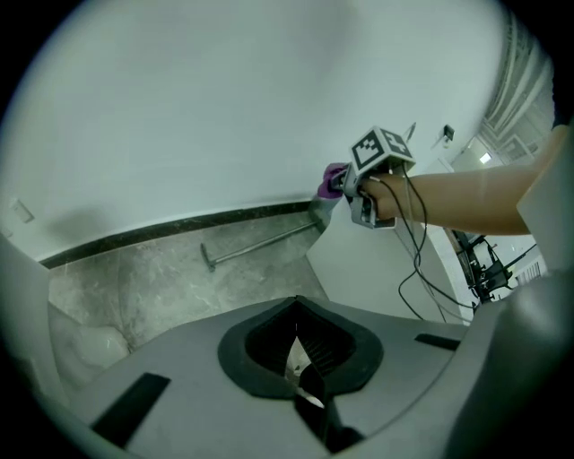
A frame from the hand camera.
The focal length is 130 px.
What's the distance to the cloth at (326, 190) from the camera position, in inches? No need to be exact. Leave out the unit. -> 13
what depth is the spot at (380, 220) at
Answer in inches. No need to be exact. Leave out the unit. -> 9
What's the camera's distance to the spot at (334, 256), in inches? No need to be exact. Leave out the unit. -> 20
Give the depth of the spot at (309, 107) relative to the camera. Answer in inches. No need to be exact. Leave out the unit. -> 13
